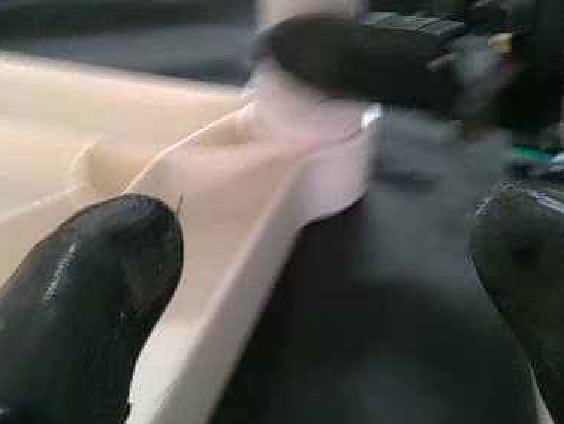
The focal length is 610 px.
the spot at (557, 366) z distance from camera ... 7.9 cm
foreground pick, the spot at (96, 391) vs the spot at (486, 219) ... the spot at (96, 391)
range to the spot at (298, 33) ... 20.6 cm
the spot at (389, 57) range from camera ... 18.5 cm
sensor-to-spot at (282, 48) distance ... 21.2 cm
